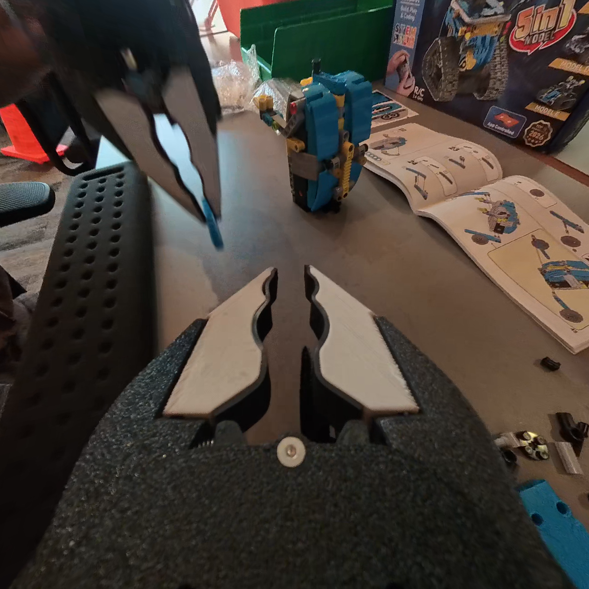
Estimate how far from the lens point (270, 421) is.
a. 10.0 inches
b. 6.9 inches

b

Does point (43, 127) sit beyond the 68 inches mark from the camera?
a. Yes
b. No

b

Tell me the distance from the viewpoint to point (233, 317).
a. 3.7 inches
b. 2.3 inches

a

